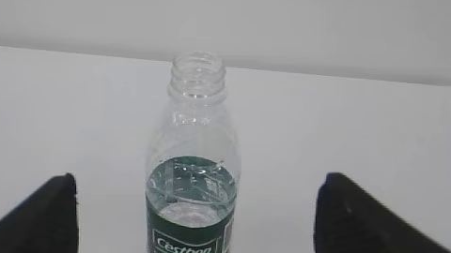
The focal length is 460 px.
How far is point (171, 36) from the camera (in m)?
0.575
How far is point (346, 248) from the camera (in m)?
0.099
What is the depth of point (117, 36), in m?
0.584
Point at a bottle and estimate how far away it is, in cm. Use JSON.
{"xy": [193, 157], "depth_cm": 25.8}
